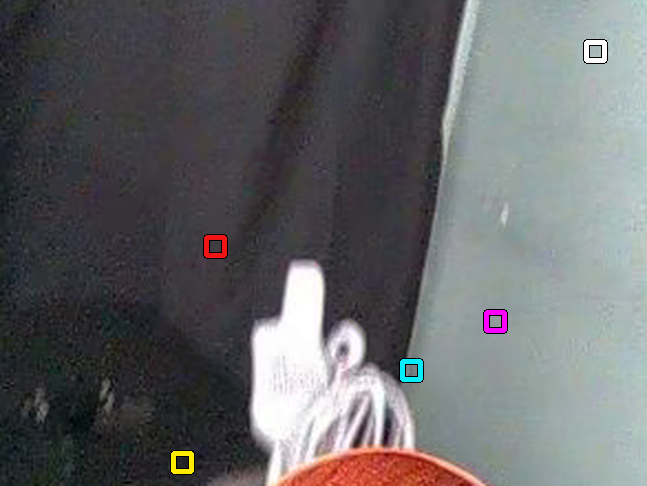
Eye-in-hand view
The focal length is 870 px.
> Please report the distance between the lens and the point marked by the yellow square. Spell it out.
twenty-eight inches
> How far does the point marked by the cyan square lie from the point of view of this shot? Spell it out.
forty-three inches
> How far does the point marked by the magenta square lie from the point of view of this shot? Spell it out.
thirty-nine inches
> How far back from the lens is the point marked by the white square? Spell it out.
thirty-four inches
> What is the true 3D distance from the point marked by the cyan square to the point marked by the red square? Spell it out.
twelve inches
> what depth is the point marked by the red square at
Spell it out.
thirty-nine inches
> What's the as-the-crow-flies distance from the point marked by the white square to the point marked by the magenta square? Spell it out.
twelve inches
